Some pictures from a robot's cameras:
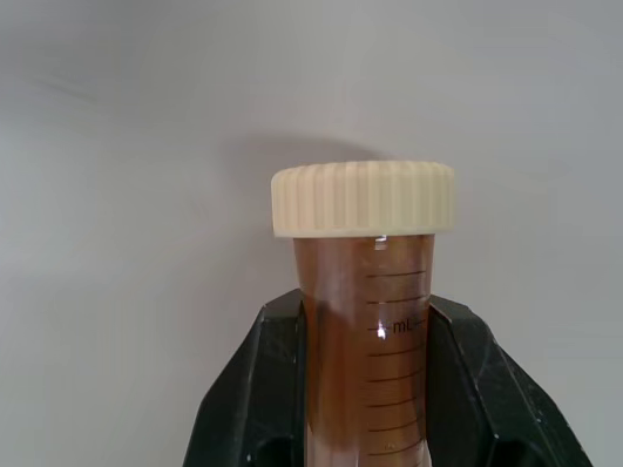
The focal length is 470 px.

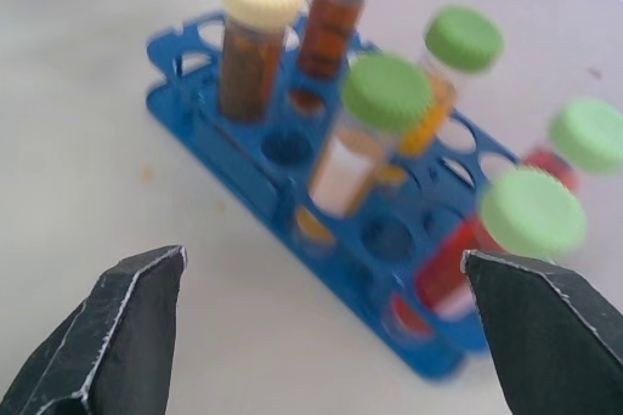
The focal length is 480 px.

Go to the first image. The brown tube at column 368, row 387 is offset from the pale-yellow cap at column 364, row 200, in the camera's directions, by 1 millimeter to the right, 33 millimeters down and 5 millimeters forward.
